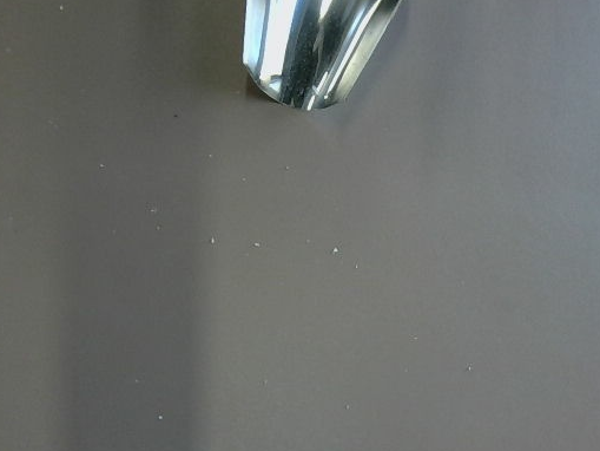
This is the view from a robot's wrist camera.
Taking 0.7 metres as the threshold, is the surface at <283, 83> beyond it from the camera? Return a boolean.
false
Give the depth of the surface at <329, 89> relative to the camera. Give it in meters. Number only.
0.336
Not the pixel distance, the real one: how far is the surface at <283, 83> from the surface at <97, 302> (meters)? Number only.
0.187
Q: distance between the surface at <152, 24> and the surface at <209, 6> (meters)? Number only.
0.038
What's the camera's distance to the surface at <97, 302> (meters)? Number only.
0.364
How far back from the lens is the surface at <152, 24> (meters)? Number only.
0.353
